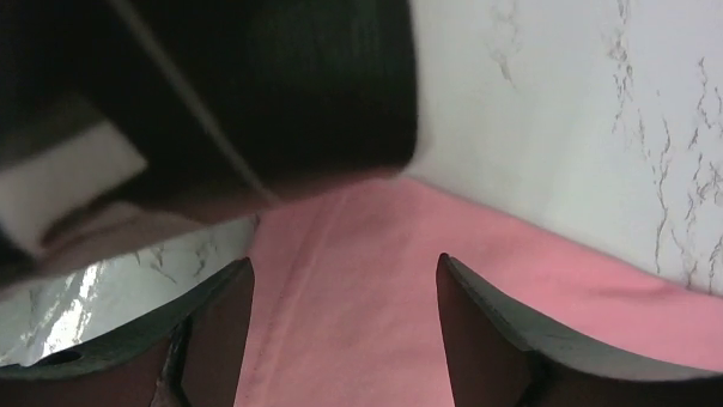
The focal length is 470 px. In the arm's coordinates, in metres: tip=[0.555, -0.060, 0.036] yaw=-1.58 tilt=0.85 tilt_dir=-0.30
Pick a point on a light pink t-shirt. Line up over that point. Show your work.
Light pink t-shirt: at (353, 402)
Going straight down, the gripper lands at: (327, 260)
Gap right in the picture ≈ 0.011 m
Gap up in the picture ≈ -0.056 m
Picture right, in the arm's axes = (cos(yaw), sin(yaw)) = (cos(-1.58), sin(-1.58)) = (-0.009, -1.000)
Picture up, in the arm's axes = (-sin(yaw), cos(yaw)) = (1.000, -0.009)
Move = gap right × picture right + gap up × picture up = 0.011 × (-0.009, -1.000) + (-0.056) × (1.000, -0.009) = (-0.056, -0.010) m
New position = tip + move = (0.555, -0.060) + (-0.056, -0.010) = (0.499, -0.070) m
Distance to move = √((-0.056)² + (-0.010)²) = 0.057 m
Already lined up (within 0.02 m)? 0.057 ≥ 0.02, so no
